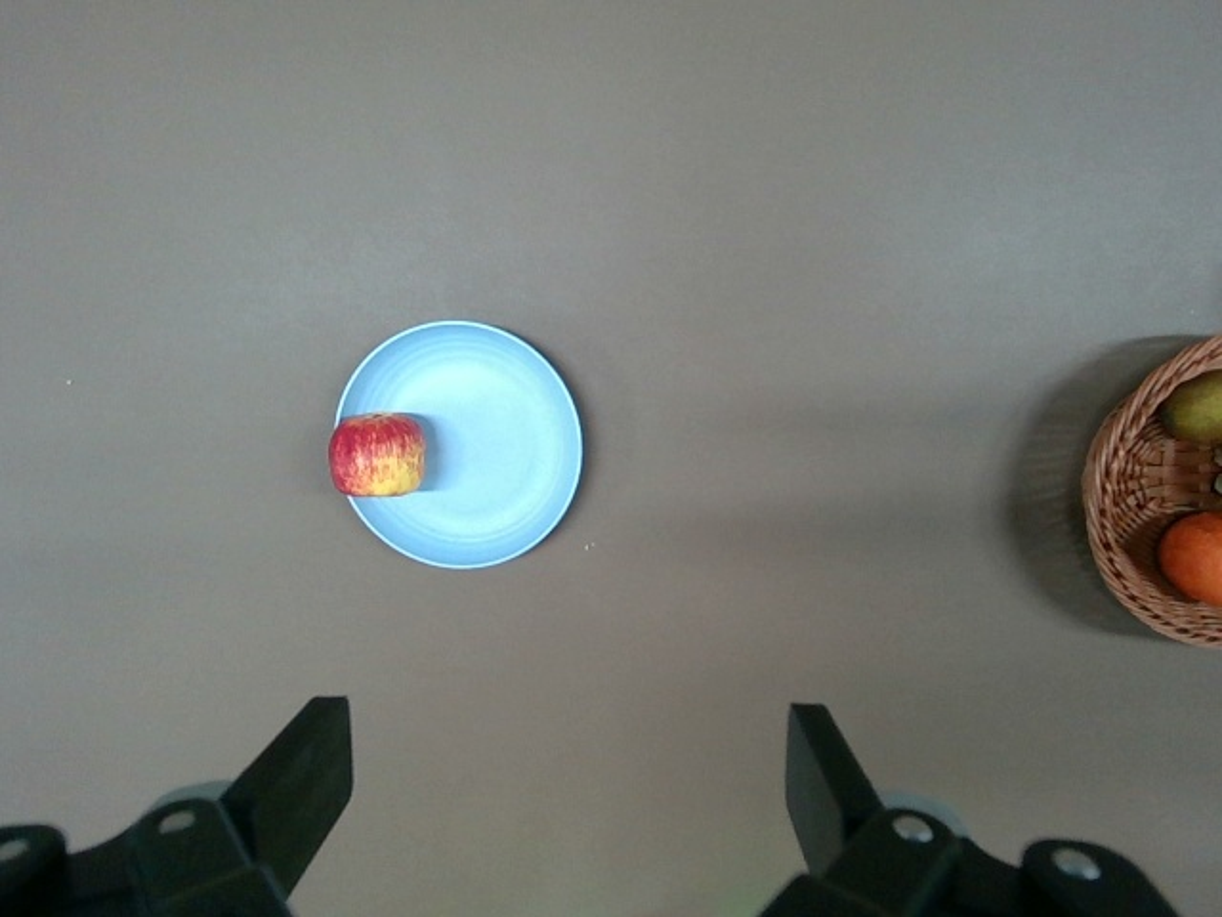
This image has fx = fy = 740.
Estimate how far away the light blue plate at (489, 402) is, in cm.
59.9
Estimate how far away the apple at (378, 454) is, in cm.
54.1
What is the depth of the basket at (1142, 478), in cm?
56.5
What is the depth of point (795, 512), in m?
0.61
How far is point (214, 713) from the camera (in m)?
0.67
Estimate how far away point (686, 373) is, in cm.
59.8
